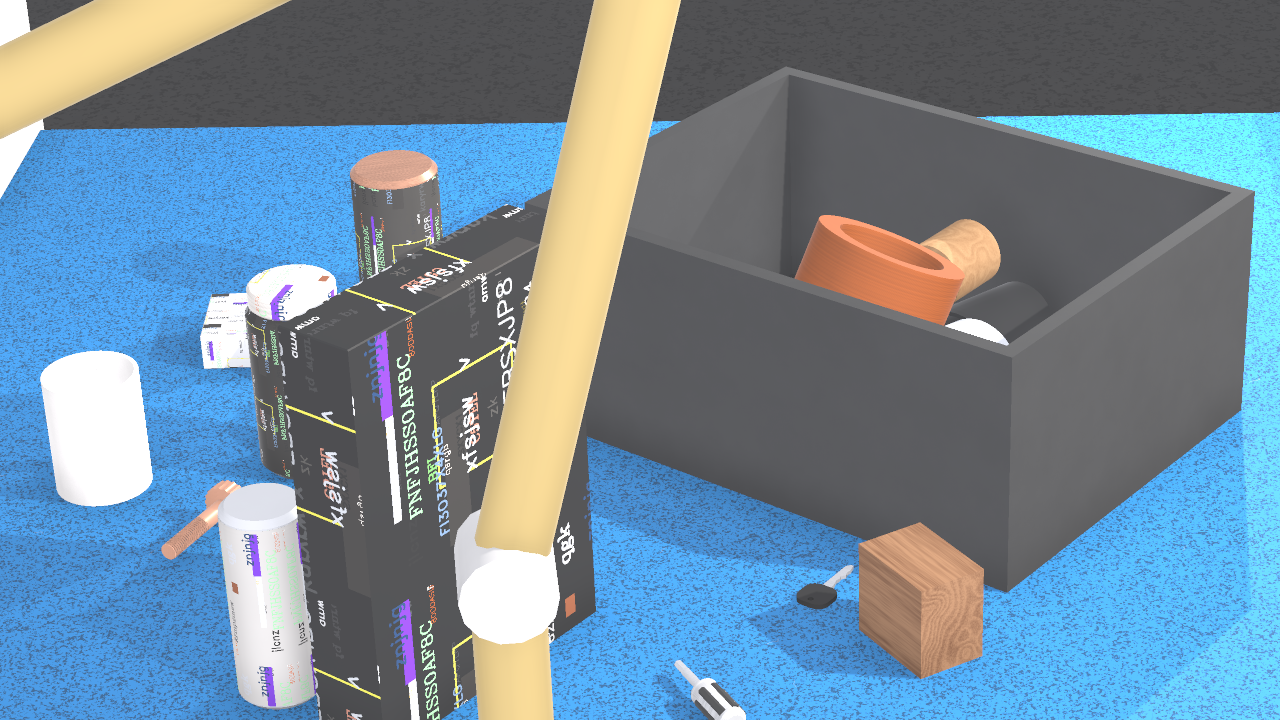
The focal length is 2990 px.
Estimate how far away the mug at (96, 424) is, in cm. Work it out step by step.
True size: about 10.8 cm
Endpoints: (86, 352), (108, 504)
Apparent size = sqrt((108 - 86)^2 + (504 - 352)^2) = 154 px
Distance = focal length * true size / apparent size = 2990 * 10.8 / 154 = 209.7 cm
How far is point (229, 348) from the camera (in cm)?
222.5
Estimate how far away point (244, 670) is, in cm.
182.0
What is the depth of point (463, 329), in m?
1.728
